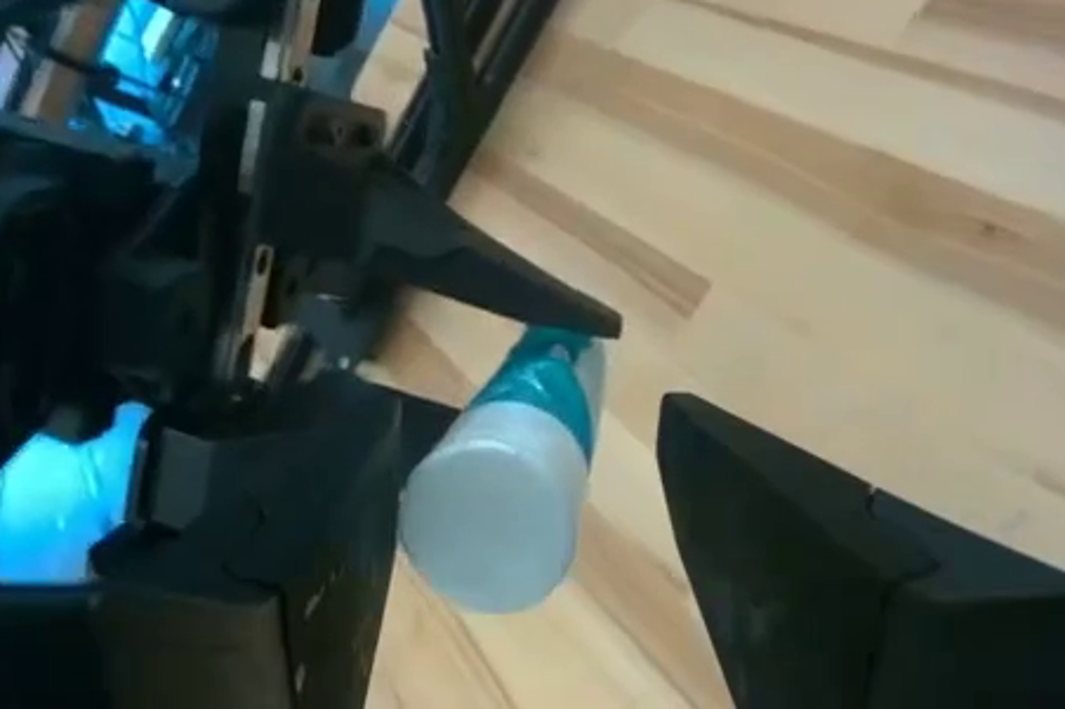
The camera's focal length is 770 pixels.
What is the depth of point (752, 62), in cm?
40.3
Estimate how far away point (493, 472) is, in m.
0.092
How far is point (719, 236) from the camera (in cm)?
39.2
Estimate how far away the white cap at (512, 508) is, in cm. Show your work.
True span ≈ 2.1 cm
Opposite edges: (406, 490), (578, 520)
Apparent span = √((578 - 406)² + (520 - 490)²) = 175 px
Distance = focal length × true span / apparent span = 770 × 2.1 / 175 = 9.2 cm
